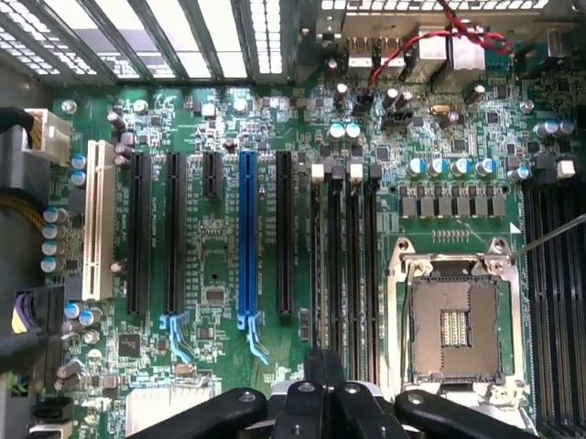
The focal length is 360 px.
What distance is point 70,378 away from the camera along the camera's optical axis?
0.191 metres

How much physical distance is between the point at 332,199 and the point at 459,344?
0.108 m

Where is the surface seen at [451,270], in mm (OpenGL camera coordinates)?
(91, -27, -205)

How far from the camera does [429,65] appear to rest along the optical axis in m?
0.195

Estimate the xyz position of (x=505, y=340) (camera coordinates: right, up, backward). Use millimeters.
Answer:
(122, -67, -203)

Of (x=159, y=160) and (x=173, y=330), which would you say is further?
(x=159, y=160)

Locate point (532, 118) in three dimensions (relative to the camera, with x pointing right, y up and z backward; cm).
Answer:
(14.4, 6.3, -21.4)

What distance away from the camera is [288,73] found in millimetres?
202

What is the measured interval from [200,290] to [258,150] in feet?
0.286

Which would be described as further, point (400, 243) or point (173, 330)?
point (400, 243)

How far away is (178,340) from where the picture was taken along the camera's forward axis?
0.615 feet

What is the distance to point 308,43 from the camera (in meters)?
0.199

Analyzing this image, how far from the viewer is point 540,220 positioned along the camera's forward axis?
0.675 ft

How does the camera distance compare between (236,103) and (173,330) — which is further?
(236,103)

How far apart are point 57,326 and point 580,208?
30.1cm

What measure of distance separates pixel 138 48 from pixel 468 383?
0.818ft

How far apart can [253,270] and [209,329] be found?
0.042 m

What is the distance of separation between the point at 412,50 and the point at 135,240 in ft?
0.604

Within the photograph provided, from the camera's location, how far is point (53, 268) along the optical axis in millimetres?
194

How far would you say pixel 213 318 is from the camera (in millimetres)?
202

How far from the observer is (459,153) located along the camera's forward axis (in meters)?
0.212
